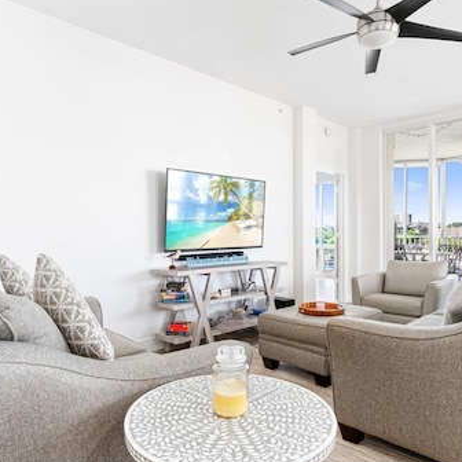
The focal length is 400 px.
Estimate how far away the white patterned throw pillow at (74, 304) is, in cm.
148.0
